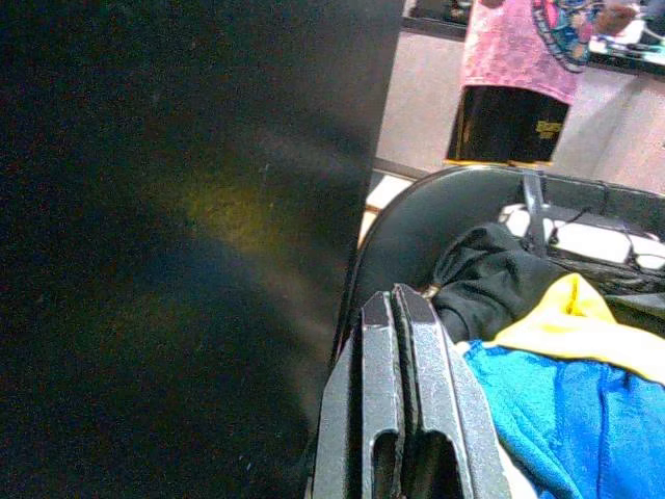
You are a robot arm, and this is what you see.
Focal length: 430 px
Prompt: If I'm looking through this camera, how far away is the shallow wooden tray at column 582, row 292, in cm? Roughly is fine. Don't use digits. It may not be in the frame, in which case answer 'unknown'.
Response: unknown

